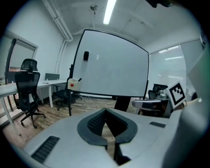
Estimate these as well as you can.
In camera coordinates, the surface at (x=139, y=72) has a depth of 0.684 meters.
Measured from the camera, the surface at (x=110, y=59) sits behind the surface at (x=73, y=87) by 0.133 meters.
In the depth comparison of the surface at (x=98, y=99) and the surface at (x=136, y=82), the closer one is the surface at (x=136, y=82).
